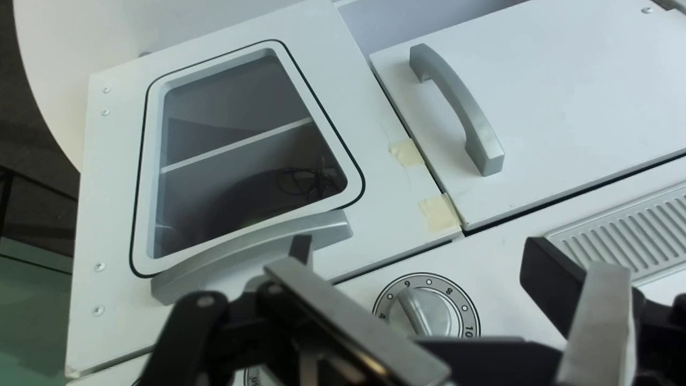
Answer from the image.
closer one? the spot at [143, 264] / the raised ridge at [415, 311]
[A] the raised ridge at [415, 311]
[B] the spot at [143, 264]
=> [A]
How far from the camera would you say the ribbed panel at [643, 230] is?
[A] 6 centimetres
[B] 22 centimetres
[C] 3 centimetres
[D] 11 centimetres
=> [B]
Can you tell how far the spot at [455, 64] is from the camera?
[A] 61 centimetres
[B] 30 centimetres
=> [B]
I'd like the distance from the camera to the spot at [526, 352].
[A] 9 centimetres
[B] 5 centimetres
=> [A]
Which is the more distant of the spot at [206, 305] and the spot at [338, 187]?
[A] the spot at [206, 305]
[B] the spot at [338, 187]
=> [B]
